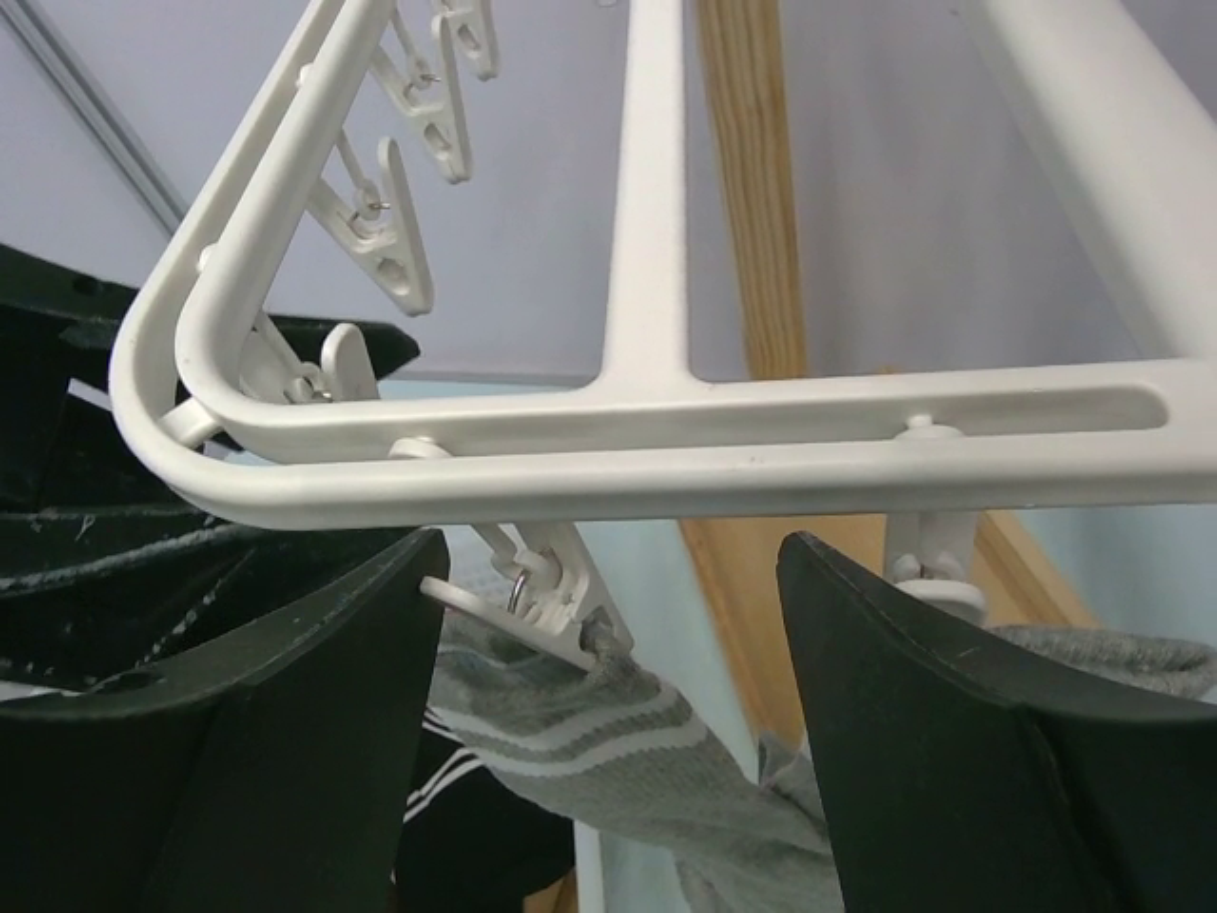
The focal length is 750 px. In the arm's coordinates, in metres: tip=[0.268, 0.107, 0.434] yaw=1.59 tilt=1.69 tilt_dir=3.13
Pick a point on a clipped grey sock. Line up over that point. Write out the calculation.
Clipped grey sock: pixel (637, 731)
Going straight down, the gripper lands at: (610, 544)
Offset right in the picture ≈ -0.004 m
Offset up in the picture ≈ -0.021 m
Picture right, in the arm's axes = (cos(yaw), sin(yaw)) = (cos(1.59), sin(1.59)) = (-0.019, 1.000)
Picture up, in the arm's axes = (-sin(yaw), cos(yaw)) = (-1.000, -0.019)
Move = offset right × picture right + offset up × picture up = -0.004 × (-0.019, 1.000) + (-0.021) × (-1.000, -0.019) = (0.021, -0.004) m
Target = tip + move = (0.268, 0.107) + (0.021, -0.004) = (0.289, 0.103) m
Length of the move = √(0.021² + (-0.004)²) = 0.021 m
Already lined up (within 0.02 m)? 0.021 ≥ 0.02, so no
